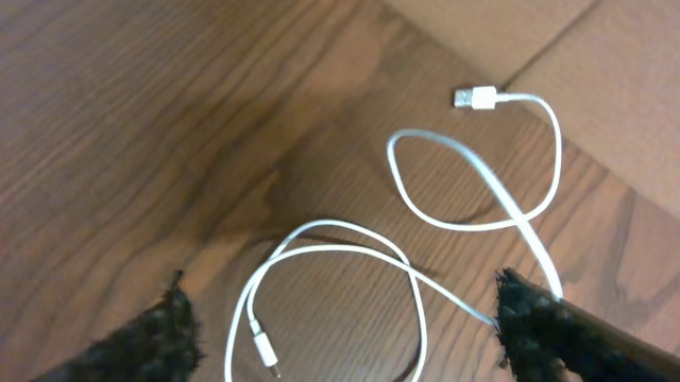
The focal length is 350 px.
Tell me the distance from the camera to pixel <166, 263>. Approximately 195 millimetres.
Tell me the distance from the camera to pixel <44, 153>. Approximately 204 millimetres.
Tell me the distance from the camera to pixel <414, 155>. Approximately 234 millimetres.
Tell me the distance from the camera to pixel <641, 20>. Approximately 174 millimetres.
Tell me the distance from the camera to pixel <72, 227>. Approximately 195 millimetres.
Tell me the distance from the camera to pixel <567, 73>. Approximately 216 millimetres.
Checking: how far is pixel <130, 178> from my camera right now? Approximately 206 millimetres.
Next, the distance between pixel <130, 178> and pixel <641, 20>. Approximately 292 millimetres.
